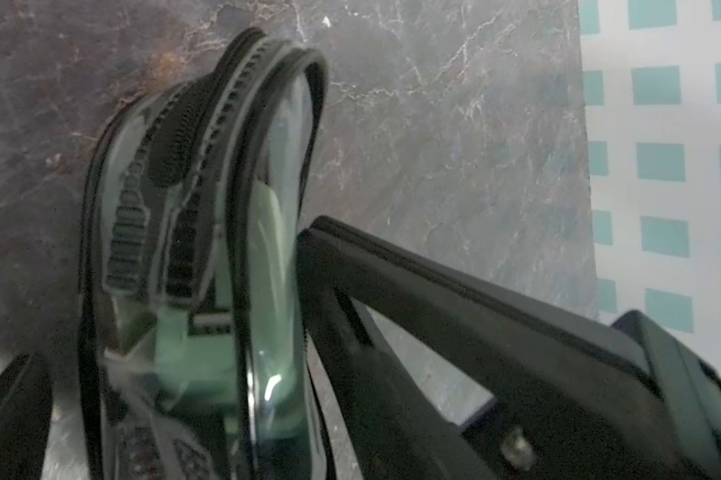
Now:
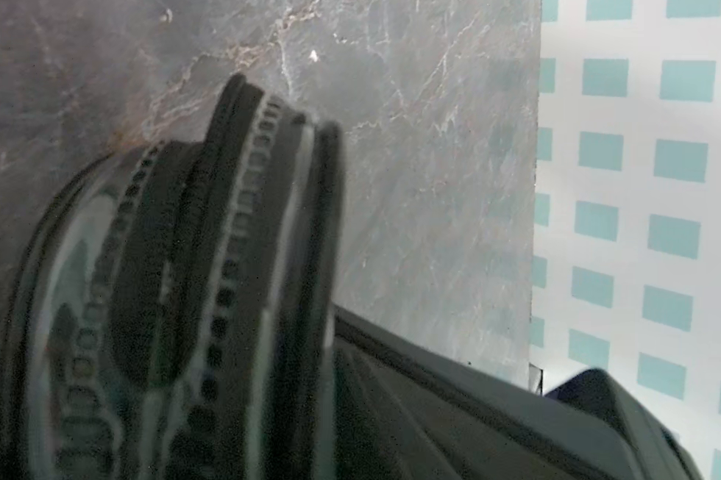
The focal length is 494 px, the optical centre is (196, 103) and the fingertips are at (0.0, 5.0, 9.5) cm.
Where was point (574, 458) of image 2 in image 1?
[564, 333]
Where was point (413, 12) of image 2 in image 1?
out of view
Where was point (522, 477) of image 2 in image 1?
[504, 328]
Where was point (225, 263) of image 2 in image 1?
[218, 117]
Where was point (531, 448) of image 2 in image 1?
[518, 320]
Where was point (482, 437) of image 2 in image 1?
[458, 300]
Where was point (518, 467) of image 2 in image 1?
[500, 323]
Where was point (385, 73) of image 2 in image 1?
[399, 49]
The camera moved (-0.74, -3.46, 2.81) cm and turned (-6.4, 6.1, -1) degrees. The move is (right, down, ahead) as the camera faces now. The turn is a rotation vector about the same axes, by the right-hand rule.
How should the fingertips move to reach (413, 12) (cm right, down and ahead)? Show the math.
In image 1: out of view, so can't triangulate
Estimated depth ≈ 21.2 cm
Right of the camera ≈ 9.3 cm
Down from the camera ≈ -3.7 cm
From the fingertips = (right, down, depth) - fingertips = (9.3, -3.7, 21.2) - (0.0, 5.0, 9.5) = (9.3, -8.7, 11.7) cm
Would closing now pinch that exact spot? no
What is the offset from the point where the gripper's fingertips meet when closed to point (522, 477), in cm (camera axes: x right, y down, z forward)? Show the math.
In image 1: (504, 328)
Lens distortion: small
Corrected for the turn = (504, 328) rotated by (6.4, -6.1, 1) degrees = (421, 258)
Shift in y = 258 - 477 = -219 px
Pixels from centre = 258 - 103 = 155 px
Depth = (focal length * move down - pixels from centre * move ahead) / shift = (494 * (-3.46) - 155 * 2.81) / (-219) = (-1709.24 - 435.55) / (-219) = -2144.79 / (-219) = 9.8 cm
Right of the camera ≈ 6.5 cm
Down from the camera ≈ 7.0 cm
From the fingertips = (right, down, depth) - fingertips = (6.5, 7.0, 9.8) - (0.0, 5.0, 9.5) = (6.5, 2.0, 0.3) cm
Would closing now pinch that exact spot? no
